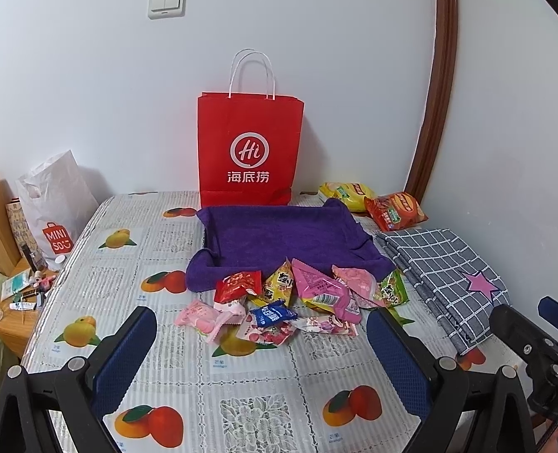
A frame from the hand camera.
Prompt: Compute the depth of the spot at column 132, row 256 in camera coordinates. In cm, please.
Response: 42.8

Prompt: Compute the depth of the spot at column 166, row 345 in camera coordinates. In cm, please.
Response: 29.4

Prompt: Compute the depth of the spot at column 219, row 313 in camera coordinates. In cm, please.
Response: 33.8

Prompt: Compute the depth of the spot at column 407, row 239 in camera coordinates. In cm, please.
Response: 54.8

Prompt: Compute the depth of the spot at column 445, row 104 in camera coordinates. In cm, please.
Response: 62.3

